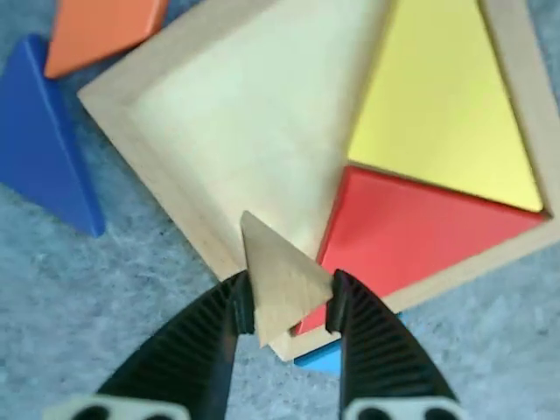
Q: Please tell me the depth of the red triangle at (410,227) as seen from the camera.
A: about 13.3 cm
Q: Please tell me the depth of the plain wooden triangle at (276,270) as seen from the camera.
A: about 11.2 cm
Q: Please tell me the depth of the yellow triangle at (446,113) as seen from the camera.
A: about 11.8 cm
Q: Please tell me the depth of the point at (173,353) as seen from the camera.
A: about 8.8 cm
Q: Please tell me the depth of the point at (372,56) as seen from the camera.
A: about 11.8 cm
